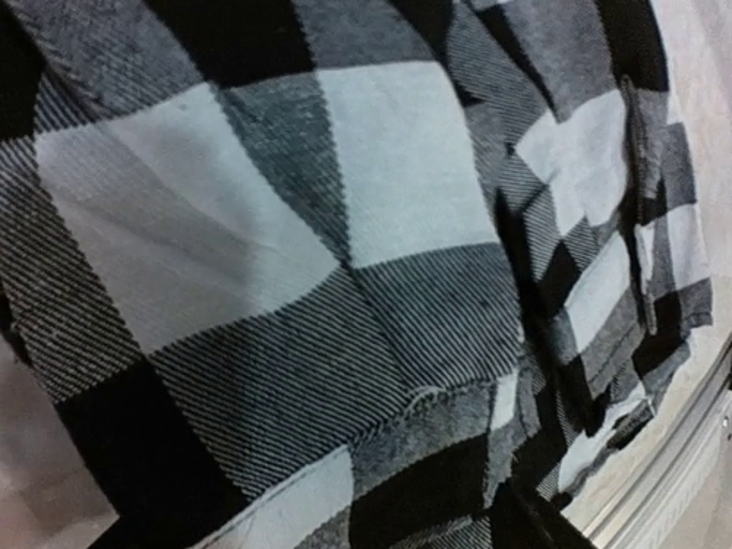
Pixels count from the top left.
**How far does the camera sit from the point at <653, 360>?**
0.217 m.

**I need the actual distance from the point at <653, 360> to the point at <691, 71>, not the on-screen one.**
0.168 m.

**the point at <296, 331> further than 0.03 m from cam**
Yes.

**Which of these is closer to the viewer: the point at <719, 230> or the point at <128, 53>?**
The point at <128, 53>.

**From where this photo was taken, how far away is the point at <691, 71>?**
0.232 m.

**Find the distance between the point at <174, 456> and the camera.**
0.068 m.

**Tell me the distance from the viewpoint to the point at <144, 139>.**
0.070 m.

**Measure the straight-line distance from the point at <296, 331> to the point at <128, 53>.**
0.053 m.

